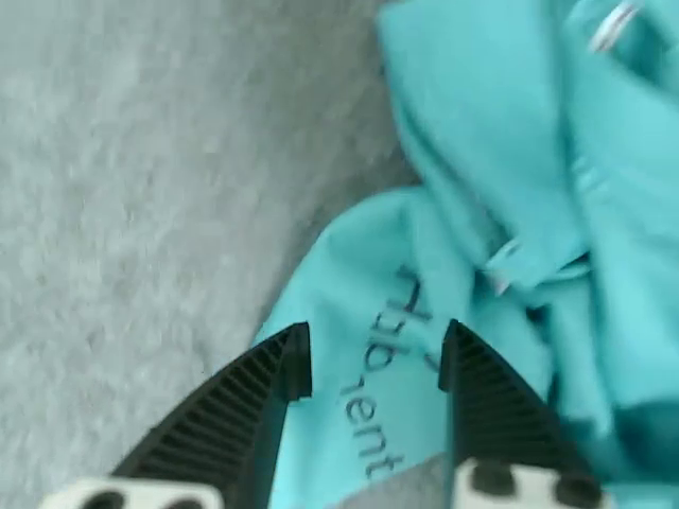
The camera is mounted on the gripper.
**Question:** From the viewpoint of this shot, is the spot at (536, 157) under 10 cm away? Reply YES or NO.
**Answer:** NO

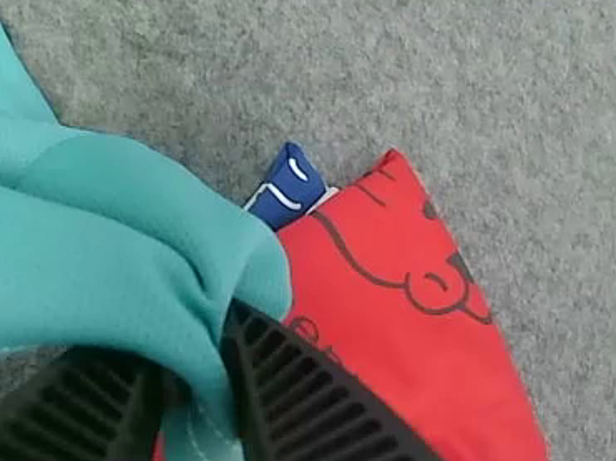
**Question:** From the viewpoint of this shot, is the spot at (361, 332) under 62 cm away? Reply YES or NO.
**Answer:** YES

